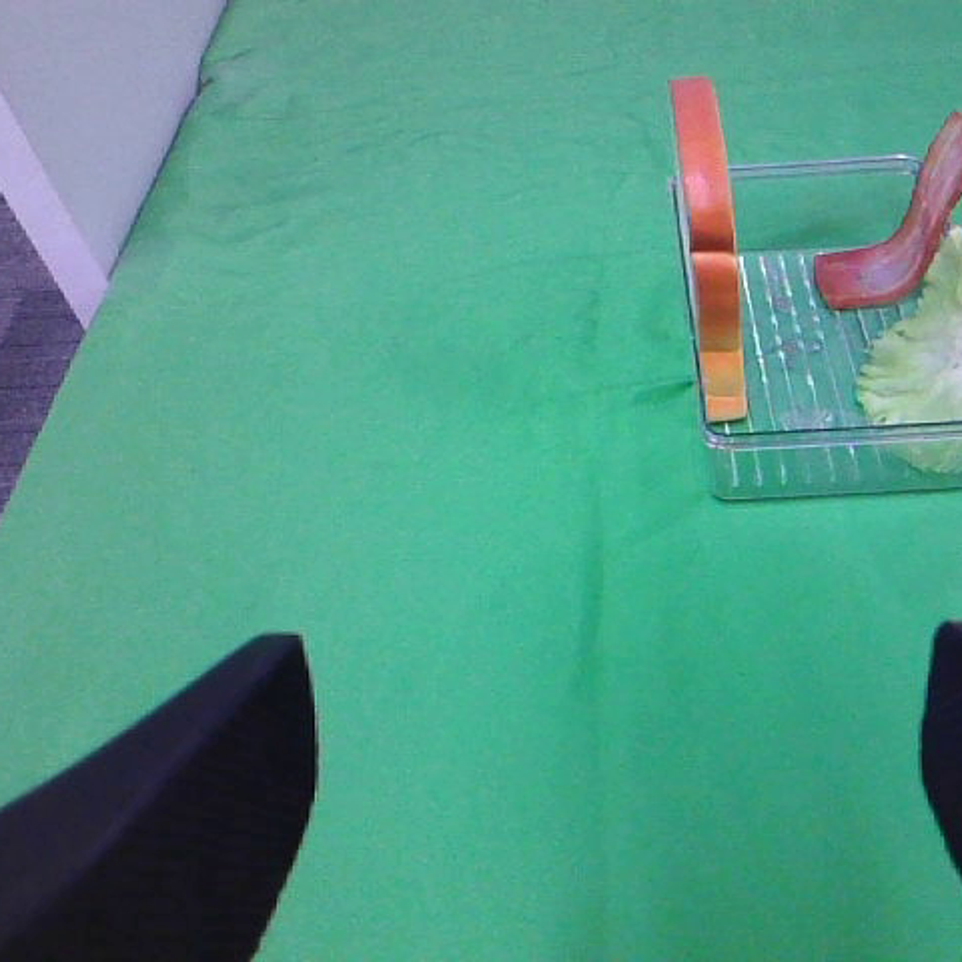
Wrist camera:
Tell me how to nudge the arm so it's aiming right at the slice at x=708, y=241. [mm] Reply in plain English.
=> 42 millimeters right and 5 millimeters up should do it.
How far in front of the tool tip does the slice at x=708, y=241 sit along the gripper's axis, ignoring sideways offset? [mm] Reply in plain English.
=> Approximately 299 millimeters.
